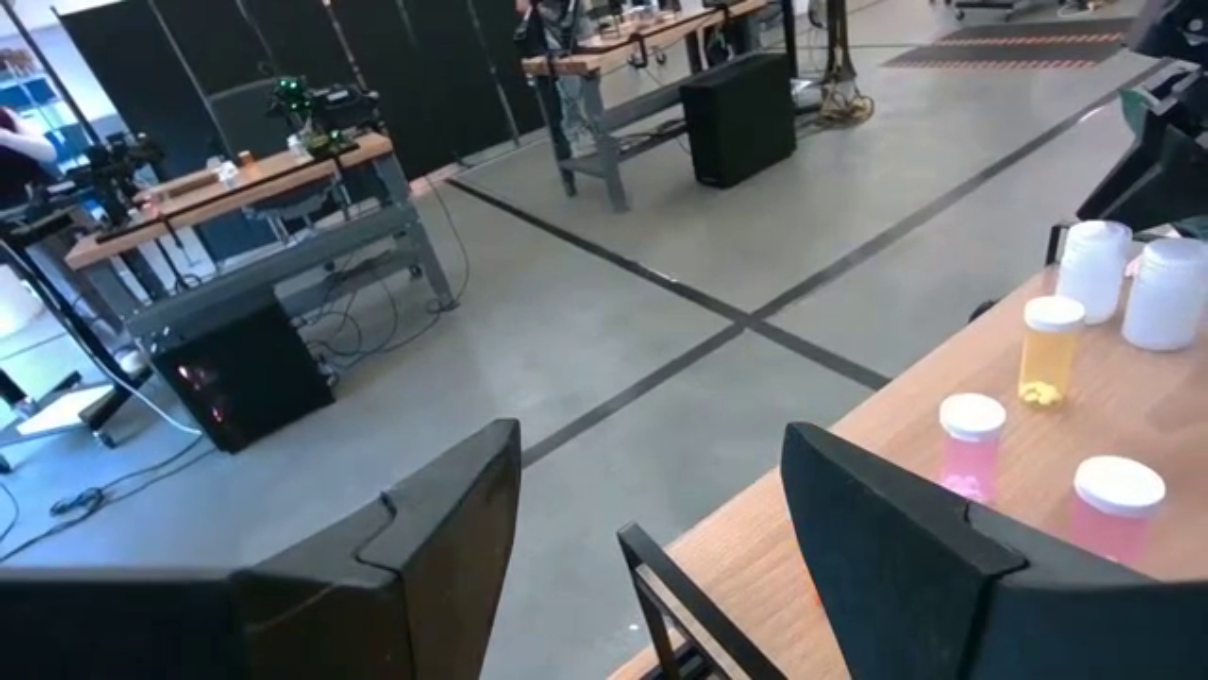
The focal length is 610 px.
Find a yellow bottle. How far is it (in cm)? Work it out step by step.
Location: (1054, 314)
Edge pixels: (1047, 406), (1056, 297)
Apparent size = √((1056 - 1047)² + (406 - 297)²) = 109 px
Physical size ≈ 6.4 cm
Depth = focal length · physical size / apparent size = 610 · 6.4 / 109 = 35.8 cm
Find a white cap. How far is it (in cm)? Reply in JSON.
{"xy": [1118, 484], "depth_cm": 23.3}
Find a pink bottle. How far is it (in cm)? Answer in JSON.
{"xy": [971, 412], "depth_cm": 28.2}
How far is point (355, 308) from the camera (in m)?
3.307
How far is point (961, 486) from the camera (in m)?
0.299
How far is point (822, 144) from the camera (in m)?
3.671
